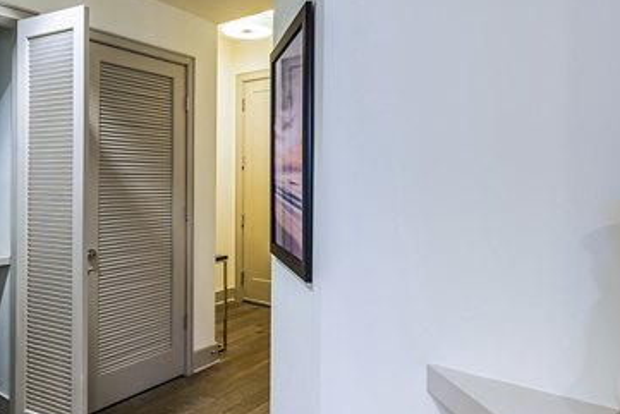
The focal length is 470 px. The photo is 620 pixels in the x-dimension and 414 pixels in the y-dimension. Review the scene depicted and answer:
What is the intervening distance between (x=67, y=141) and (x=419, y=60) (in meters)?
1.54

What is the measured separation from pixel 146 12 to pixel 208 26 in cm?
56

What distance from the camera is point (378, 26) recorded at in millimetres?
1288

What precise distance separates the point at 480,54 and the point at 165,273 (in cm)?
243

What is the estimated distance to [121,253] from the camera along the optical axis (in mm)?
2731

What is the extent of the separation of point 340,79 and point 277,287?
3.34 ft

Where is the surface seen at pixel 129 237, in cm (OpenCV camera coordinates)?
(-113, 19, 278)

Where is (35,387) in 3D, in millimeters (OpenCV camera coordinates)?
(-1321, 868, 2077)

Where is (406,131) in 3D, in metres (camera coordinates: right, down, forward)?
(0.24, -0.20, 1.27)

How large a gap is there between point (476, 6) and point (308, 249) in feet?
2.52

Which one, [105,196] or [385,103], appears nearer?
[385,103]

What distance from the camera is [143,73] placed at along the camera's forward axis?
2791 mm

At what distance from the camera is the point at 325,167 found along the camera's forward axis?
1.36 metres

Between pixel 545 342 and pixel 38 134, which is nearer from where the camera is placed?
pixel 545 342

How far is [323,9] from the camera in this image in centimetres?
134

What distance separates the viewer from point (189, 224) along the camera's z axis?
3159mm

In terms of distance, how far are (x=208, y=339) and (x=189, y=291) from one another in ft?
1.47

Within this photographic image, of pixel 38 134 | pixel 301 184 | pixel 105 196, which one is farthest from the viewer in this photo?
pixel 105 196

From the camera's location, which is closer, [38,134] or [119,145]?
[38,134]

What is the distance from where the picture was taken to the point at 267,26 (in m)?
4.22

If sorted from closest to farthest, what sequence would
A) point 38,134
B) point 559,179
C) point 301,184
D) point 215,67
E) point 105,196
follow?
point 559,179 → point 301,184 → point 38,134 → point 105,196 → point 215,67

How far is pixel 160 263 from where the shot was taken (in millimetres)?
2987

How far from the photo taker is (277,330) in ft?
6.56
